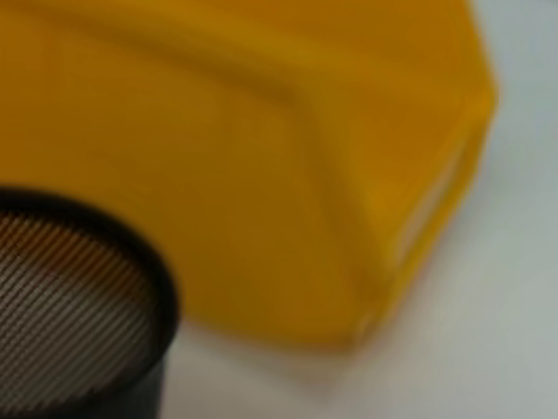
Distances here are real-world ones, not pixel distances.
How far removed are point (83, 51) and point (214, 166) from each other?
0.177 ft

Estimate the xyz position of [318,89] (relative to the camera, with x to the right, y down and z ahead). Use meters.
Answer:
(0.011, -0.034, 0.365)

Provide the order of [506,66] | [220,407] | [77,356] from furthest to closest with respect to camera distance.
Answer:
[506,66] > [220,407] > [77,356]

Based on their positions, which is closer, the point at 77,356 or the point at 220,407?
the point at 77,356

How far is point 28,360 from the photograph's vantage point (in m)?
0.33

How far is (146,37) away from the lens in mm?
384

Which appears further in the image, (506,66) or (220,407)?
(506,66)

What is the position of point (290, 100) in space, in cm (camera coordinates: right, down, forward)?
(0.3, -3.2, 37.3)

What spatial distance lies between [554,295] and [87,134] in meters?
0.19

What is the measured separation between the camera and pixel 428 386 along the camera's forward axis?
0.44 meters

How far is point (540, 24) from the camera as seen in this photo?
720mm

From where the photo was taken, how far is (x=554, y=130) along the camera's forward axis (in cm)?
61.3

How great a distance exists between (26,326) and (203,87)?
9.9 cm

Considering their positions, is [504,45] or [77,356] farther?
[504,45]

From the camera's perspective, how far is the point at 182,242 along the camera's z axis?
42.5cm

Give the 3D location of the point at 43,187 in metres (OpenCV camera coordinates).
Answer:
(-0.080, -0.008, 0.438)

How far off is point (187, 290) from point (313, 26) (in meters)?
0.13

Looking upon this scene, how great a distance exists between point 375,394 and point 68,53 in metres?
0.15

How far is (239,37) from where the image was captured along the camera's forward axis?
0.37 meters

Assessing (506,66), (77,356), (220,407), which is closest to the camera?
(77,356)

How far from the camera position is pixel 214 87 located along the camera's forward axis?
1.261ft

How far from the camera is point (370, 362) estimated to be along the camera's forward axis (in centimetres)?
44.5

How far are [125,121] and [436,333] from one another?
0.14 m
